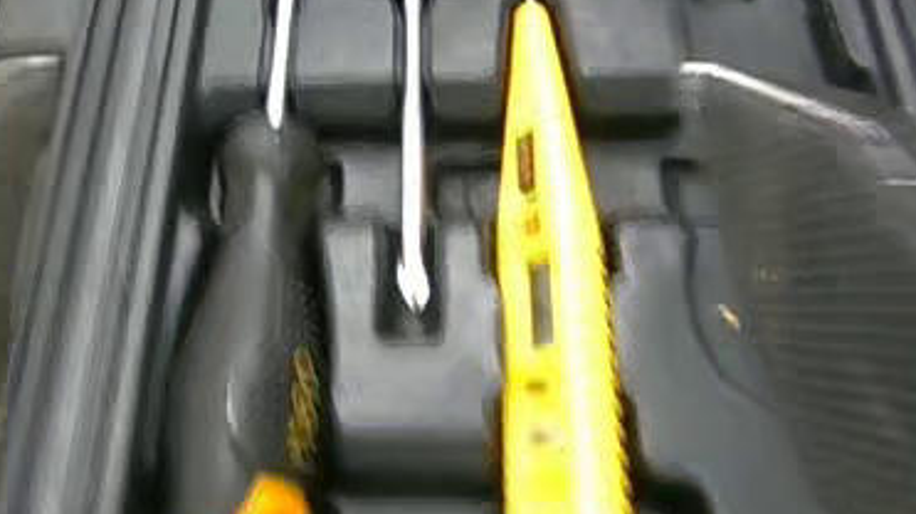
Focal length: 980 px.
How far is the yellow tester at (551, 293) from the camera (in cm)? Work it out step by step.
Real span ≈ 1.8 cm
Edge pixels: (500, 298), (608, 288)
Apparent span = sqrt((608 - 500)^2 + (298 - 288)^2) = 108 px
Distance from the camera = focal length * real span / apparent span = 980 * 1.8 / 108 = 16.3 cm
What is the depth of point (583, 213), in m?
0.17
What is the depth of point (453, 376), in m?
0.16
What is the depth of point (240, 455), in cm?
15.2
